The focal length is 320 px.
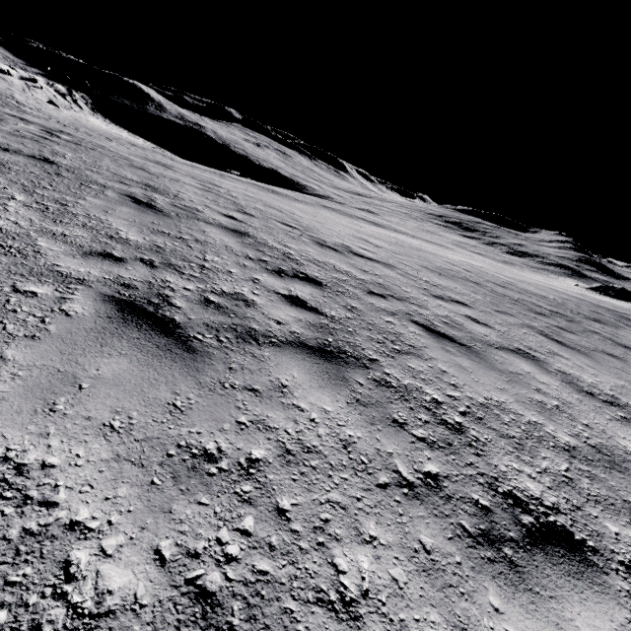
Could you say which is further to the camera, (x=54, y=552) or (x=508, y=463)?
(x=508, y=463)

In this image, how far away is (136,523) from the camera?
4.76ft

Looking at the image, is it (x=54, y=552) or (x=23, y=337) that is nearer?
(x=54, y=552)

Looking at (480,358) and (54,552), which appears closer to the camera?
(54,552)

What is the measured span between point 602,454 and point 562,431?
398 mm

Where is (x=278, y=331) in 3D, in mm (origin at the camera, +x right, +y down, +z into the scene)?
(-400, 176, 3416)

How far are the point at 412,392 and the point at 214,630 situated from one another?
8.09 ft

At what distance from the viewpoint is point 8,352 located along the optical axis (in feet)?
6.66

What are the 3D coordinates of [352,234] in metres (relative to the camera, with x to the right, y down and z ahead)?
(1.38, -3.03, 11.73)

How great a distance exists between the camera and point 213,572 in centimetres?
139

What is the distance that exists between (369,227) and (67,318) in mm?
43636

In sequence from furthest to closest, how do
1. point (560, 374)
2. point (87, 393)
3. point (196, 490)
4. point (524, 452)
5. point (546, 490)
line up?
1. point (560, 374)
2. point (524, 452)
3. point (546, 490)
4. point (87, 393)
5. point (196, 490)

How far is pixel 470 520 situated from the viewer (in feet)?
6.83

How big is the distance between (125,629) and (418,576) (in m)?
1.35

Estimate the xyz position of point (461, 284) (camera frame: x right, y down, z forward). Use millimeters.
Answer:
(4485, -951, 9664)

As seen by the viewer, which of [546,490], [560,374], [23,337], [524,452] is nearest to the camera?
[23,337]

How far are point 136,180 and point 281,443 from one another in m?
7.63

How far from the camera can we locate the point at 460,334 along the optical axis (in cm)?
532

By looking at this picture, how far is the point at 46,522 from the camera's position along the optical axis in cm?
135

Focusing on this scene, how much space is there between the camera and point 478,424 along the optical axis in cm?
311

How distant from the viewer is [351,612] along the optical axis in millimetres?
1424

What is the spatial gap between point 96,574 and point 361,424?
70.9 inches

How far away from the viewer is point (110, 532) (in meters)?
1.39
